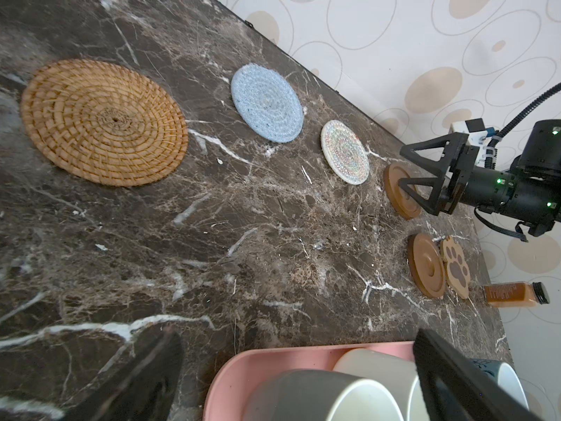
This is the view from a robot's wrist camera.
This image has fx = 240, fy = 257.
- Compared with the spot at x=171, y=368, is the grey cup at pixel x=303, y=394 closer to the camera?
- No.
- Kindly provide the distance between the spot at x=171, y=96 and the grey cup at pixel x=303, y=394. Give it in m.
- 0.265 m.
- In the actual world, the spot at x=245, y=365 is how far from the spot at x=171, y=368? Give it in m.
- 0.126 m.
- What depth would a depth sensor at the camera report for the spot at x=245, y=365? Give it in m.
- 0.195 m.
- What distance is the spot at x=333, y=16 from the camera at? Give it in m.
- 0.364 m.
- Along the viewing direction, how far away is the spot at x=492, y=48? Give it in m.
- 0.380 m.
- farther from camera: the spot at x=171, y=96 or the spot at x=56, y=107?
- The spot at x=171, y=96.
